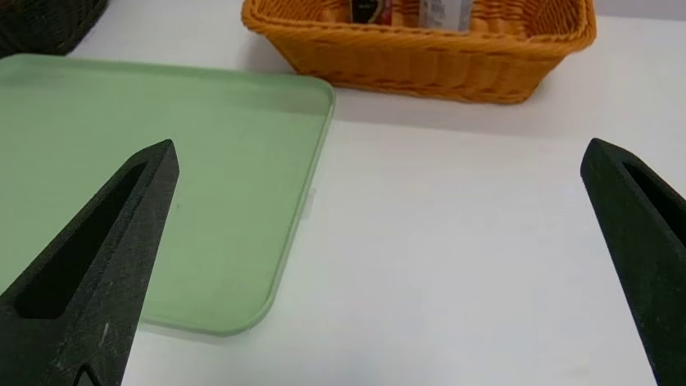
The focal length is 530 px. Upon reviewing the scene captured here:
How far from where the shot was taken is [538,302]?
35.9 centimetres

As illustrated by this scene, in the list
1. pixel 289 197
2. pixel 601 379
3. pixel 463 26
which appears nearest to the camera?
pixel 601 379

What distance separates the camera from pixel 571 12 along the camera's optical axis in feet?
1.464

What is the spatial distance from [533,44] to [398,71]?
0.397 feet

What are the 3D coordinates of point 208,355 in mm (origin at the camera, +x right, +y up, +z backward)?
(-87, -105, -346)

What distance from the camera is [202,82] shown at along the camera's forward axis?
0.529 meters

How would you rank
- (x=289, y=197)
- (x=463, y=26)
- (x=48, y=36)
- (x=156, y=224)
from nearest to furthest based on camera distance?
(x=156, y=224), (x=289, y=197), (x=463, y=26), (x=48, y=36)

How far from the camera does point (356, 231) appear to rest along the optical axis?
0.403m

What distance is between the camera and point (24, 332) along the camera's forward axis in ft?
0.227

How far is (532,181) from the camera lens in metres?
0.427

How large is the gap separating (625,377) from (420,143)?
0.230 m

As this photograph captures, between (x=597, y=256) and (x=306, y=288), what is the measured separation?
8.13 inches

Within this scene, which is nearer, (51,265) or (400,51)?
(51,265)

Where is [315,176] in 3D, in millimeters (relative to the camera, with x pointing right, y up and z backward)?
(-23, 14, -442)

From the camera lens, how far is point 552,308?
0.355 meters

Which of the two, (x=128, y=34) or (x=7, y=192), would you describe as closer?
(x=7, y=192)

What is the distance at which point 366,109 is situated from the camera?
492 millimetres

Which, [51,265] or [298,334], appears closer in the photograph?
[51,265]

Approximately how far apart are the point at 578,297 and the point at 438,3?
28.3cm

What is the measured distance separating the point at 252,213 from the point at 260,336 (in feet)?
0.340

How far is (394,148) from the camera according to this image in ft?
1.505

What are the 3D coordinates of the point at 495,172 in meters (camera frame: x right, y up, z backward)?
(0.124, 0.017, -0.435)

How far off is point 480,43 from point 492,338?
0.710 feet
